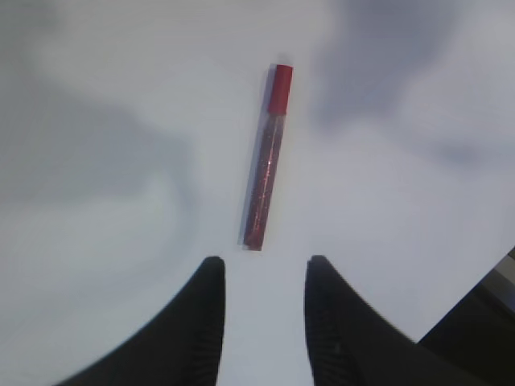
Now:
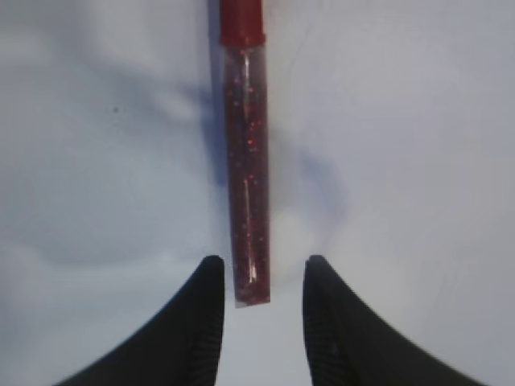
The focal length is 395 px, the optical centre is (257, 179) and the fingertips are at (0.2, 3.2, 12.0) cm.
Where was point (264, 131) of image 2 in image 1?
[277, 154]
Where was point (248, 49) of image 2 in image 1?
[278, 116]
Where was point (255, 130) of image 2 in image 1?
[274, 152]
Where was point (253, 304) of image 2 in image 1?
[252, 249]
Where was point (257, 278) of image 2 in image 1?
[258, 231]
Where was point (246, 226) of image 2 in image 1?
[261, 197]
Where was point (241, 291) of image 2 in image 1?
[248, 237]
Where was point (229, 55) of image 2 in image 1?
[270, 116]
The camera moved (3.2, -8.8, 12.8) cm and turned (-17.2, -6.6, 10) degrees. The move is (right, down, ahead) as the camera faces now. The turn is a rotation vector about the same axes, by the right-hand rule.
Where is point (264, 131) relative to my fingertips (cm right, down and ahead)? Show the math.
Match in image 1: (277, 154)
Lens distortion: small
With the camera's turn undone = (277, 154) rotated by (17.2, 6.6, -10) degrees = (310, 20)
Parallax in y = 20 - 131 = -111 px
Pixels from centre = 20 - 179 = -159 px
Depth = (focal length · move down - pixels from centre · move ahead) / parallax = (395 · (-8.8) - (-159) · 12.8) / (-111) = (-3476 - (-2035.2)) / (-111) = -1440.8 / (-111) = 13.0 cm
Right of the camera = (x - centre x) · depth / focal length = (264 - 257) · 13.0 / 395 = 0.2 cm
Down from the camera = (y - centre y) · depth / focal length = (131 - 179) · 13.0 / 395 = -1.6 cm
From the fingertips = (right, down, depth) - fingertips = (0.2, -1.6, 13.0) - (0.2, 3.2, 12.0) = (0.0, -4.8, 1.0) cm
Is that point where the fingertips would close? no
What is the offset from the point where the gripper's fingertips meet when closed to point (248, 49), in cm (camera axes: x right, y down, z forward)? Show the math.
Match in image 1: (278, 116)
Lens distortion: small
With the camera's turn undone = (278, 116) rotated by (17.2, 6.6, -10) degrees = (305, -24)
Parallax in y = -24 - 49 = -73 px
Pixels from centre = -24 - 179 = -203 px
Depth = (focal length · move down - pixels from centre · move ahead) / parallax = (395 · (-8.8) - (-203) · 12.8) / (-73) = (-3476 - (-2598.4)) / (-73) = -877.6 / (-73) = 12.0 cm
Right of the camera = (x - centre x) · depth / focal length = (248 - 257) · 12.0 / 395 = -0.3 cm
Down from the camera = (y - centre y) · depth / focal length = (49 - 179) · 12.0 / 395 = -3.9 cm
From the fingertips = (right, down, depth) - fingertips = (-0.3, -3.9, 12.0) - (0.2, 3.2, 12.0) = (-0.5, -7.1, 0.0) cm
Is that point where the fingertips would close? no
